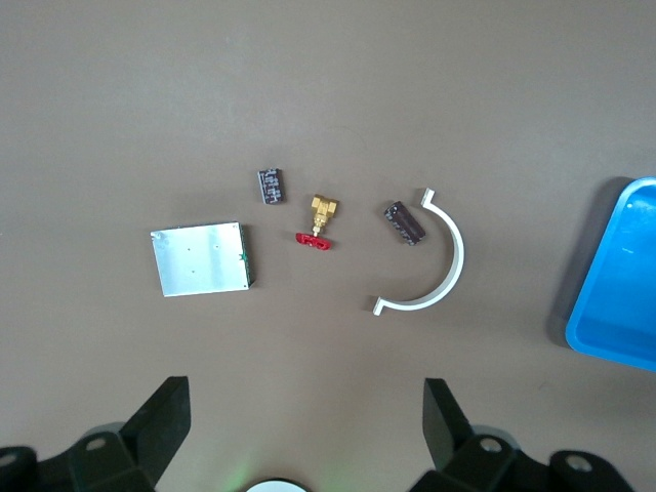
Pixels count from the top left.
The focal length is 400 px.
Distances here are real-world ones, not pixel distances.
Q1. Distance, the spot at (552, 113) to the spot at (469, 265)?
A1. 24.0 centimeters.

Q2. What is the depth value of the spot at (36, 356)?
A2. 65.5 centimeters.

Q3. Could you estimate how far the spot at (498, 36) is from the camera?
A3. 52.7 centimeters.

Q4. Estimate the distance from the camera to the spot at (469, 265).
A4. 59.4 centimeters.

